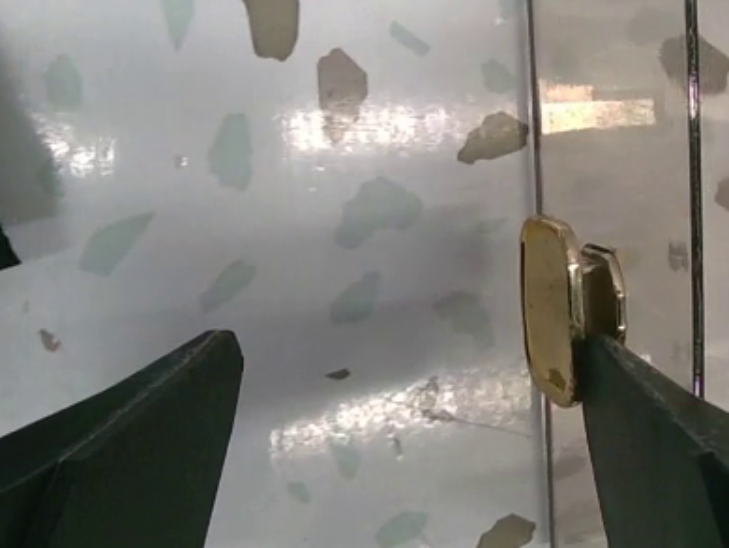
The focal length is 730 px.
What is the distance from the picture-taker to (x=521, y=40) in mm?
176

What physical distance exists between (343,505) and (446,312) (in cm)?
5.5

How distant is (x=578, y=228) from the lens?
0.536 feet

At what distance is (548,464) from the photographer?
0.198m

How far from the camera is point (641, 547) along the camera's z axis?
10.3cm

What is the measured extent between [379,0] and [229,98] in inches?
1.63

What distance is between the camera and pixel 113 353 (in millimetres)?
172

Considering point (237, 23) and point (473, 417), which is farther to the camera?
point (473, 417)

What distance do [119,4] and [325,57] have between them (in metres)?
0.045

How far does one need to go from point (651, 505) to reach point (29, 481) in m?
0.076

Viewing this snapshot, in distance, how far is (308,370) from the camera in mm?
181

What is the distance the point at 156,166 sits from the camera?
0.166 m

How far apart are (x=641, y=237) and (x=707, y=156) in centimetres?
7.3

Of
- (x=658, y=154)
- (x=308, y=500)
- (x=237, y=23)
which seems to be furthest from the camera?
(x=308, y=500)

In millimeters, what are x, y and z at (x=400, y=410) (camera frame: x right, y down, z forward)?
(9, 34, 187)

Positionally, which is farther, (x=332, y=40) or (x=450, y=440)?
(x=450, y=440)

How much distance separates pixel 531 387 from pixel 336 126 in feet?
0.279

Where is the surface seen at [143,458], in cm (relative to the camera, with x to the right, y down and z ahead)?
(-3.0, 2.5, 10.6)

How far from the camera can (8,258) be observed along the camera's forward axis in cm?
14.6

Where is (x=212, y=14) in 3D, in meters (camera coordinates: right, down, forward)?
(-0.033, -0.057, 0.162)

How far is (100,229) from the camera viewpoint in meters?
0.167

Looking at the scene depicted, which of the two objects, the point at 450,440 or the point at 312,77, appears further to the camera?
the point at 450,440

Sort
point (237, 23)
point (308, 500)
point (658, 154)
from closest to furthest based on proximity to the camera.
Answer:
1. point (658, 154)
2. point (237, 23)
3. point (308, 500)
